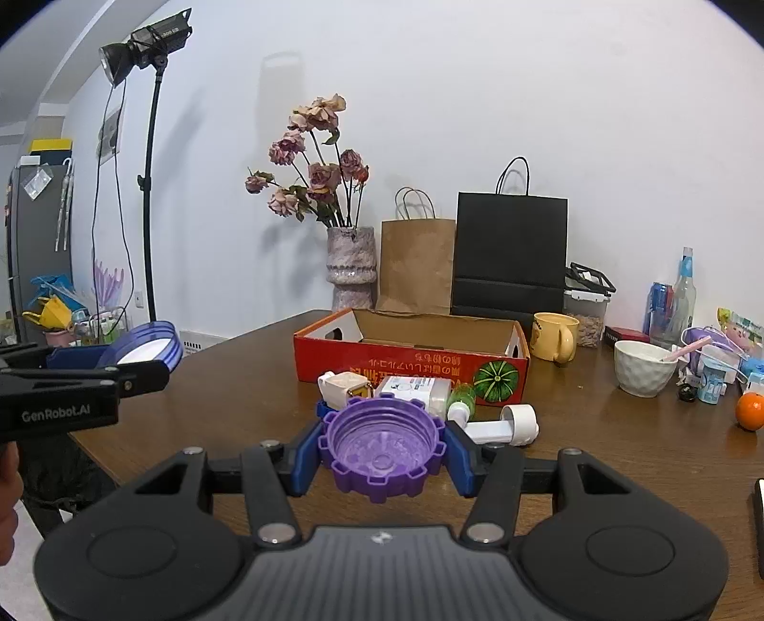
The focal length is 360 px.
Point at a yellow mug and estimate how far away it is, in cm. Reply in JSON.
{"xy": [555, 333], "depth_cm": 59.6}
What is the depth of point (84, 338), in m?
1.433
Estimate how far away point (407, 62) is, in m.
0.760
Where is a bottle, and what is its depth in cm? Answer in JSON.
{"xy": [462, 395], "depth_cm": 38.2}
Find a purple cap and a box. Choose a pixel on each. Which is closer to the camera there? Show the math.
Purple cap: at (380, 447), depth ≈ 13.4 cm
Box: at (486, 339), depth ≈ 65.6 cm
Comparison: 13.4 < 65.6
Closer: purple cap
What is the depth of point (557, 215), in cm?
65.2
